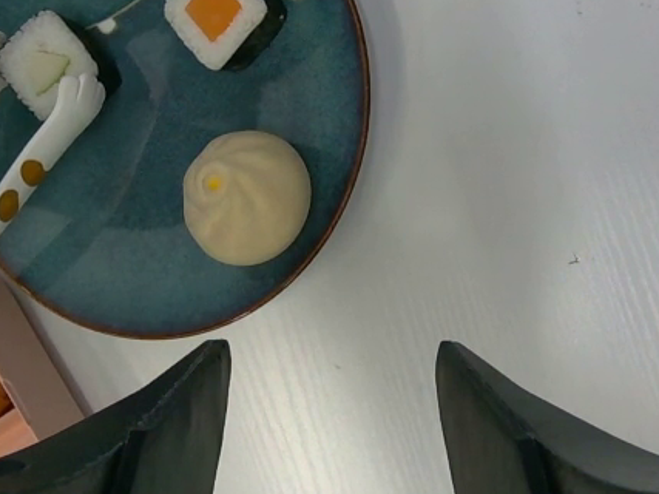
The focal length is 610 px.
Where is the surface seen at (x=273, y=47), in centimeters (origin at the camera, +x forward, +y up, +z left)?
(27.9, 9.0, 2.5)

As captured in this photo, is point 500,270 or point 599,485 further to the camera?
point 500,270

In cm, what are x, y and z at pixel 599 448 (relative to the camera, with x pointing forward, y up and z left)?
(8.0, -2.7, -3.7)

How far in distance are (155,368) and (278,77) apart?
160 millimetres

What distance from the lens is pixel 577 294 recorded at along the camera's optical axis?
0.264 metres

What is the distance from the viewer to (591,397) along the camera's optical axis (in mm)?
264

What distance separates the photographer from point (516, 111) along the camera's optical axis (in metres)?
0.267

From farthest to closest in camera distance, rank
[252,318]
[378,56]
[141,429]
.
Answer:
[252,318]
[378,56]
[141,429]

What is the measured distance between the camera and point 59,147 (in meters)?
0.280

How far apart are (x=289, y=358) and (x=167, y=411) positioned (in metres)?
0.201

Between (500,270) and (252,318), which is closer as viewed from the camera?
(500,270)

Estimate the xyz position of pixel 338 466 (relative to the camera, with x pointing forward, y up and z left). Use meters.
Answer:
(0.293, -0.109, -0.005)

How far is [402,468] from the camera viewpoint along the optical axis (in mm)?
286

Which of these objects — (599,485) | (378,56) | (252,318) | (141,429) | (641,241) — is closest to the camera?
(599,485)

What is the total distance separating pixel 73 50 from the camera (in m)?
0.279

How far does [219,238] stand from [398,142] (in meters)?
0.093

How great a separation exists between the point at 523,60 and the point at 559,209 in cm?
6.6

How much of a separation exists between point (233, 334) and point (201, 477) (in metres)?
0.185

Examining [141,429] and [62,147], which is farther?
[62,147]

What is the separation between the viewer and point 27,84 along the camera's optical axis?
28.3 cm

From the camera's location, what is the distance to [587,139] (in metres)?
0.260

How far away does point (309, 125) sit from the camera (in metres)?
0.272

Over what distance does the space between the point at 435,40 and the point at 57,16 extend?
0.568 feet
